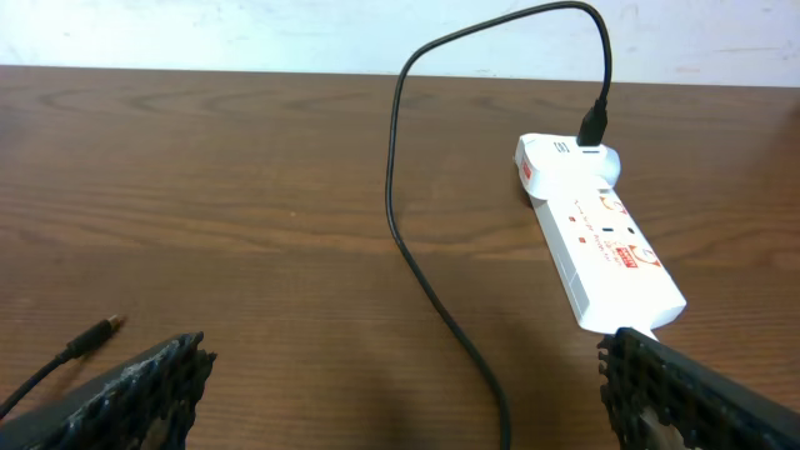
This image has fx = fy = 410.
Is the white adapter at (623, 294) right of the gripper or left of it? Confirmed: right.
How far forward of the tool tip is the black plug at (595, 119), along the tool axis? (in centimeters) Around 23.1cm to go.
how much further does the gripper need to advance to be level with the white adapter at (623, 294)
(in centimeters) Close to 12.6cm.
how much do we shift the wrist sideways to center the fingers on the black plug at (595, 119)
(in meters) I'd say 0.145m to the right.
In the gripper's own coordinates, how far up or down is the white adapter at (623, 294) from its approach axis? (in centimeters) Go 6.4cm down.
